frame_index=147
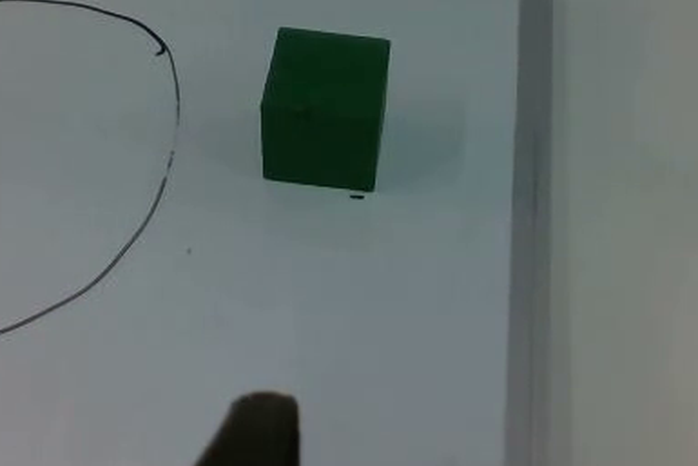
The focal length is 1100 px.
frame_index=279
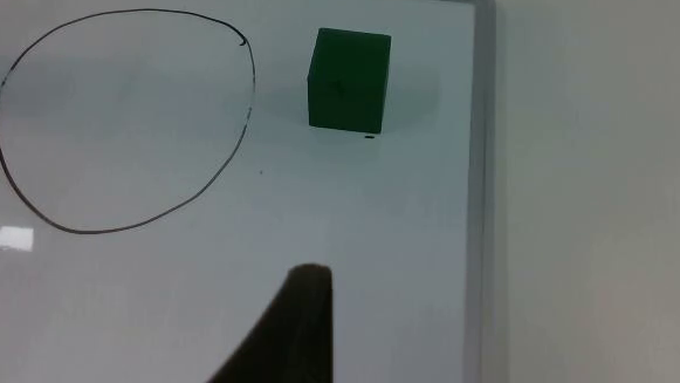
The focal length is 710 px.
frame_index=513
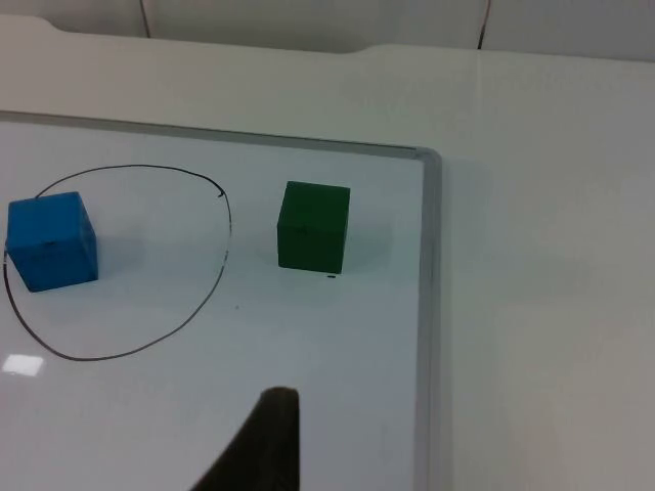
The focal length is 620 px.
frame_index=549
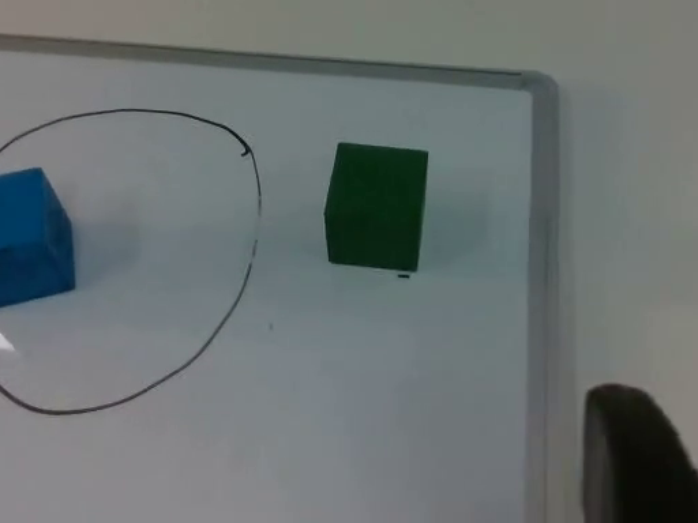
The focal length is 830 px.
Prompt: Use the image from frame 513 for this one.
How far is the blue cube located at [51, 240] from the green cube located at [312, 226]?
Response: My estimate is 0.180 meters.

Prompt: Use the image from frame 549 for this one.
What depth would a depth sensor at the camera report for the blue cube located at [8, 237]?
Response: Looks like 0.409 meters.

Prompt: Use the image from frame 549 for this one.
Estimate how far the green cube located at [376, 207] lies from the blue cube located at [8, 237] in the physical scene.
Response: Roughly 0.180 meters.

